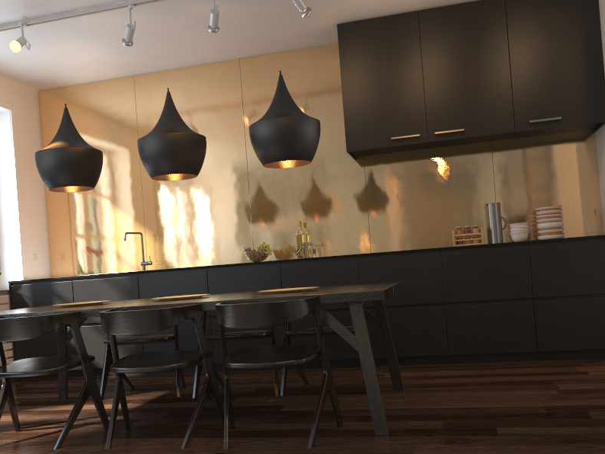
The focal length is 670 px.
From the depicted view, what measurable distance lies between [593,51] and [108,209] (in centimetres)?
441

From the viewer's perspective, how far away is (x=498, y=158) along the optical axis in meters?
5.77

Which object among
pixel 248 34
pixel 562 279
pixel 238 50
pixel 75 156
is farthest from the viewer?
pixel 238 50

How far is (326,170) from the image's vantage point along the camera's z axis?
19.9 ft

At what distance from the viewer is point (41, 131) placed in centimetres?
672

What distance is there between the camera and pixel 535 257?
5.00 metres

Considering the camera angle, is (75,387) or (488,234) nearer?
(75,387)

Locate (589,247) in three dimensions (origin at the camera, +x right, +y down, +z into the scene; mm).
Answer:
(2051, 154, 4928)

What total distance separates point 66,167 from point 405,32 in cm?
294

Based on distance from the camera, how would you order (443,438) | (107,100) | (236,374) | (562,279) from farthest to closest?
(107,100), (236,374), (562,279), (443,438)

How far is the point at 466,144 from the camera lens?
583 centimetres

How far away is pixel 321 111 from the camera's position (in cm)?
611

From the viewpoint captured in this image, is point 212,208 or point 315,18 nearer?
point 315,18

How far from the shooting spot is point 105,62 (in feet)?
20.0

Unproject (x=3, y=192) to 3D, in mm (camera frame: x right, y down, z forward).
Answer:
(-2818, -328, 6249)

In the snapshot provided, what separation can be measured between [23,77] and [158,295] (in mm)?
2514

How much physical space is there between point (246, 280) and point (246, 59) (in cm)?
214

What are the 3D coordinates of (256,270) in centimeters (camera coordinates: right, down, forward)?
(-38, 36, 545)

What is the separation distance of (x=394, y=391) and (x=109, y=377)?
266cm

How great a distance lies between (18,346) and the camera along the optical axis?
5.89 metres

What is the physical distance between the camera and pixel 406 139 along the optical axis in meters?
5.47

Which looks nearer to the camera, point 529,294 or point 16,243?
point 529,294

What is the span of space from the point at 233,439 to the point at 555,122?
352 centimetres
